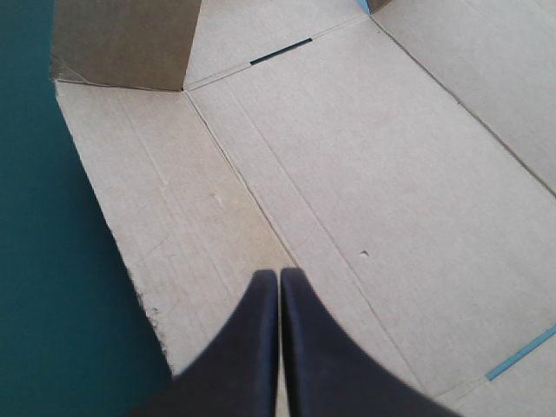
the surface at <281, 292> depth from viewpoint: 10.1 cm
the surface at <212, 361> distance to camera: 7.4 cm
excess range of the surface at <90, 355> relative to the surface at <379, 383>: 17.1 cm
